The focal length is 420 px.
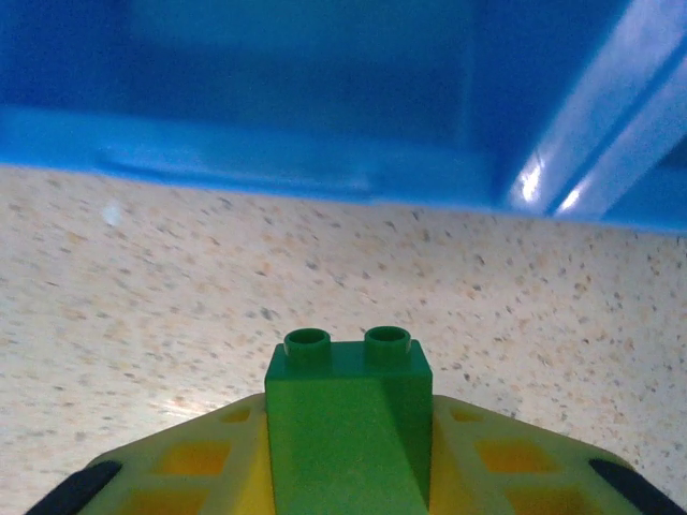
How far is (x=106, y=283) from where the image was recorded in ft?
0.55

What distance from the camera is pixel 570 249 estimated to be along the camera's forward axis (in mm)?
156

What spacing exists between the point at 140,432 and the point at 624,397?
19.4cm

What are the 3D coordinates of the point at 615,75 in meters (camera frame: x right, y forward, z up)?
(0.042, 0.065, 0.029)

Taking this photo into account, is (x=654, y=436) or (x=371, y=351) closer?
(x=371, y=351)

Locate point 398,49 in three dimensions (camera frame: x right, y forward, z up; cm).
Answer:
(1.9, 14.9, 7.6)

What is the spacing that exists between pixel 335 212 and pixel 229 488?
115mm

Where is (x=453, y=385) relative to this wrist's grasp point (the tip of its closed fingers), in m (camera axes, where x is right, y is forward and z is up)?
(0.041, 0.071, -0.014)

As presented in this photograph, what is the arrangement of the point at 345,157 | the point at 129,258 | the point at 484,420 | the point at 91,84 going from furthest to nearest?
the point at 129,258 → the point at 91,84 → the point at 345,157 → the point at 484,420

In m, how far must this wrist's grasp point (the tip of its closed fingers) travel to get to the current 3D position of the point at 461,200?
0.06

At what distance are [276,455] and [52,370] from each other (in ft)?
0.47

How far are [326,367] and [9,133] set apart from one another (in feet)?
0.33

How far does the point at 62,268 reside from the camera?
16.8 centimetres

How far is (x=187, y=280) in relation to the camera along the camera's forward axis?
0.17m

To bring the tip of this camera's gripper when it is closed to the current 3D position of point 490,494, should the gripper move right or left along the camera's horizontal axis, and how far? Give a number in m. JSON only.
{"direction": "right", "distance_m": 0.018}

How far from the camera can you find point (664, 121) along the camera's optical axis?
71mm

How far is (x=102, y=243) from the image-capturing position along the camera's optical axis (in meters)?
0.17

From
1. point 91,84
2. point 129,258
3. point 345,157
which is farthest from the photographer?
point 129,258

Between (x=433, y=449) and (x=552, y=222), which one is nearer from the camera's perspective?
(x=433, y=449)

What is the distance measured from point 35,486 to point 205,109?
174 mm

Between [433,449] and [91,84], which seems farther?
[91,84]

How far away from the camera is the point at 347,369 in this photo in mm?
81

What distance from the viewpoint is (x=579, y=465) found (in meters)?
0.06

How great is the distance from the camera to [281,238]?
16.2cm

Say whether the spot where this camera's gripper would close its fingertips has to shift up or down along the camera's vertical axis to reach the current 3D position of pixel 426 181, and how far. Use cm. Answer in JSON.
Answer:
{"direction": "up", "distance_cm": 5.4}

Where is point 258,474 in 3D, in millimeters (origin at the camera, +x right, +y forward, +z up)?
(-14, 67, -34)

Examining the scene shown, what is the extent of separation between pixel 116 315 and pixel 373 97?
0.13 meters
